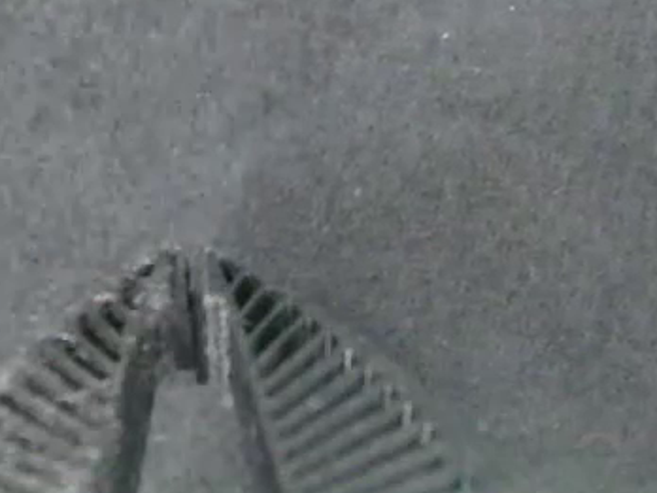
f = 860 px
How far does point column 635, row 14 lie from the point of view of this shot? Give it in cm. 14.1 centimeters
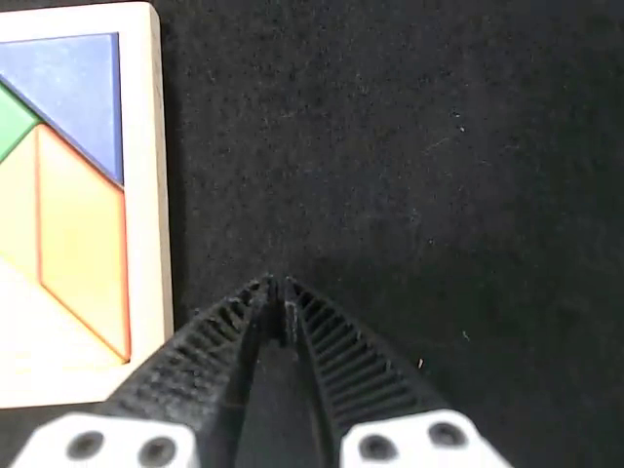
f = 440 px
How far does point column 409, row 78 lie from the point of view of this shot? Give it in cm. 14.1 centimeters
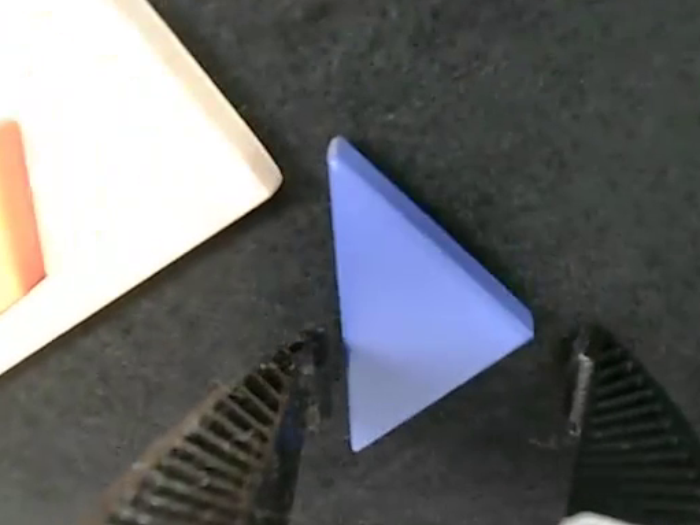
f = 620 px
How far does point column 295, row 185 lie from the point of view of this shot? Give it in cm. 11.8 centimeters
